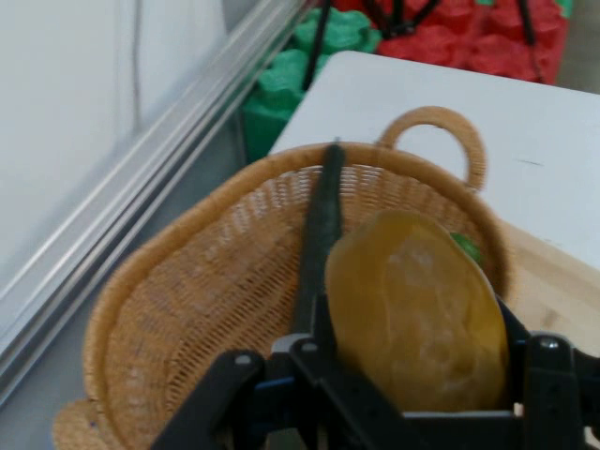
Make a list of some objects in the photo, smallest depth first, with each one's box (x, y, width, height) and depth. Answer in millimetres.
1. green vegetable: [451, 232, 31, 33]; 458 mm
2. green vegetable: [291, 143, 54, 190]; 464 mm
3. wooden board: [506, 225, 94, 131]; 516 mm
4. wicker basket: [53, 107, 459, 343]; 521 mm
5. red egg crate: [334, 0, 234, 84]; 1090 mm

